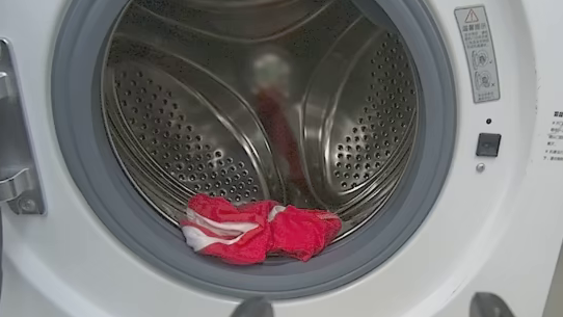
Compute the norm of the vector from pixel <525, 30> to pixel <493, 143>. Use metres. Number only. 0.099
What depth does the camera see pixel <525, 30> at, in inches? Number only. 16.2
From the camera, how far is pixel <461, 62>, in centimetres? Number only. 43.1
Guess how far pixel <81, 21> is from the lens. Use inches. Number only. 16.8
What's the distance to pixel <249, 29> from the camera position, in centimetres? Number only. 76.7
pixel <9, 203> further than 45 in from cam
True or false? false
